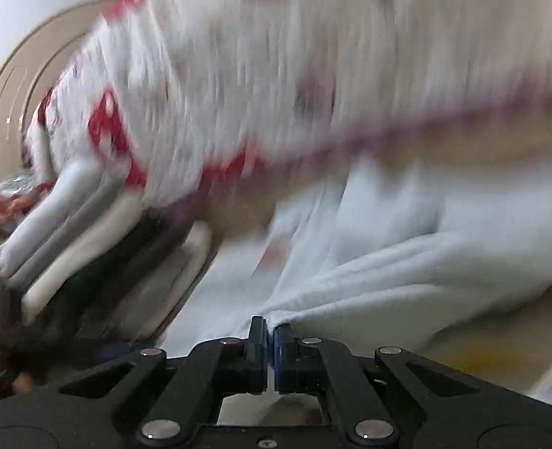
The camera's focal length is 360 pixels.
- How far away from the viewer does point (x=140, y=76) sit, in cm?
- 59.0 cm
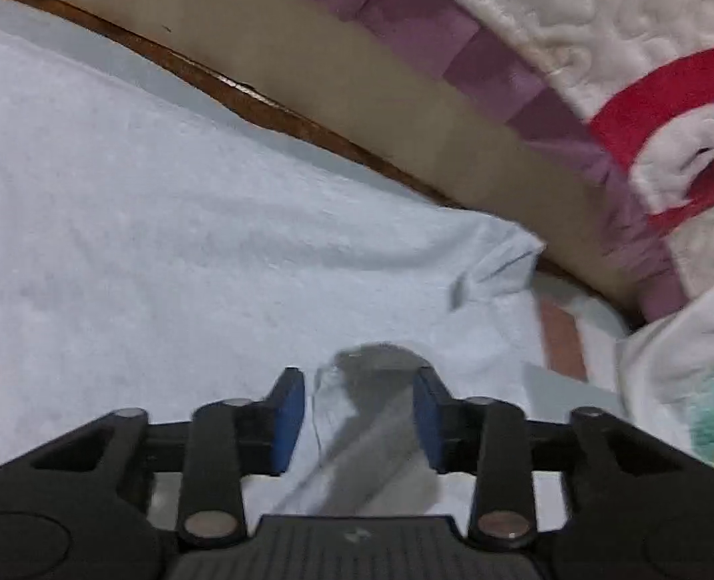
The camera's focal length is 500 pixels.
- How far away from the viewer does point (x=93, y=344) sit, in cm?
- 17.3 cm
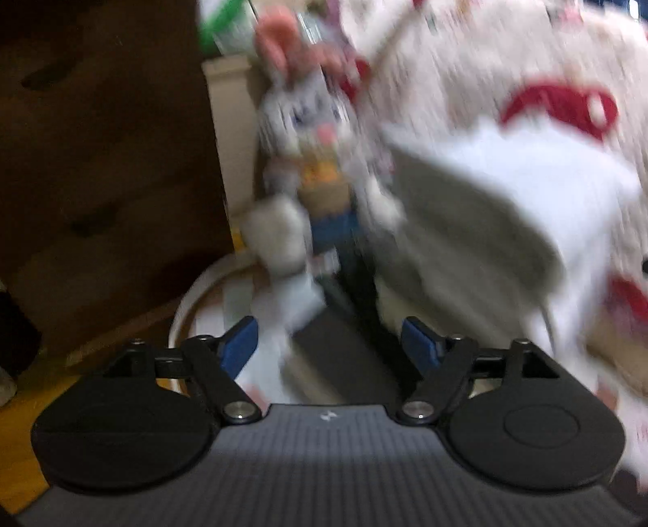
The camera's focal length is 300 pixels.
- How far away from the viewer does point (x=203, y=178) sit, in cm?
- 34.1 cm
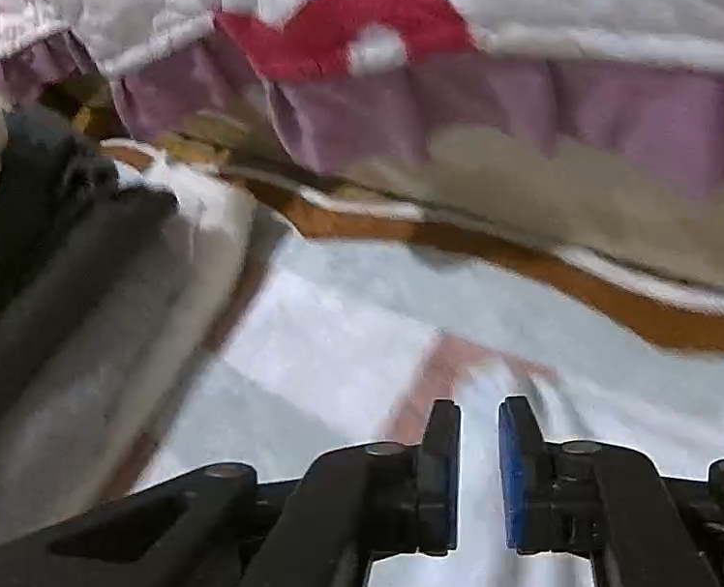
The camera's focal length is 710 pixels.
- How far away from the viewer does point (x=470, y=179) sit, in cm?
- 32.9 cm
